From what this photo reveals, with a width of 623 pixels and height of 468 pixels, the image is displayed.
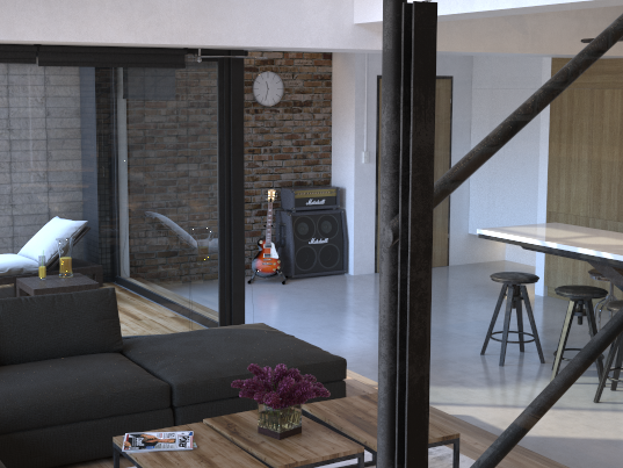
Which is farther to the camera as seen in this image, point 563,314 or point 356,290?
point 356,290

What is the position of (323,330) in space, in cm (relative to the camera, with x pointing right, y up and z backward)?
(10, -80, -852)

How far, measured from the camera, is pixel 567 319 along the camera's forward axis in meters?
1.15

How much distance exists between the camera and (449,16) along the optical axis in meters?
1.02

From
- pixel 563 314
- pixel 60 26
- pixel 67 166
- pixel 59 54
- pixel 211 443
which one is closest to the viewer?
pixel 563 314

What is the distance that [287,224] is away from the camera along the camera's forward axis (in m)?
10.8

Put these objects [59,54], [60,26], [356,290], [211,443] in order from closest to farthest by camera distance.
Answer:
[211,443], [60,26], [59,54], [356,290]

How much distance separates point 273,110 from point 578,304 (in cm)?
981

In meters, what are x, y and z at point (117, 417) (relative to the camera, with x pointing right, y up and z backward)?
(-0.93, -0.88, -4.93)

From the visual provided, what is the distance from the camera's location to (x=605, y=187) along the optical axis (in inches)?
45.4

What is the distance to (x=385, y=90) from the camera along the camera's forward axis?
1042mm

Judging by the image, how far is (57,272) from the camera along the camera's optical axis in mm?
7117

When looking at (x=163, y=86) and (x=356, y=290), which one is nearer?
(x=163, y=86)

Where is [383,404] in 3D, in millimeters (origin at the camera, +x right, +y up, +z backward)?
(76, -179, -1086)

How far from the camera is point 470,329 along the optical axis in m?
1.08

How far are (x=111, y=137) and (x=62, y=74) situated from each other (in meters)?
0.54

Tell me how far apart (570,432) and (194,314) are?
6319 millimetres

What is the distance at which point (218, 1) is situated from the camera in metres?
6.50

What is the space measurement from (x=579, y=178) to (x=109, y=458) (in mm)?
4225

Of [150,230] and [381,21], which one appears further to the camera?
[150,230]

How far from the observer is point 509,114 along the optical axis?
3.51ft

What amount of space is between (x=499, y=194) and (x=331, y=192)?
989 cm

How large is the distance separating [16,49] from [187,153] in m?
1.42
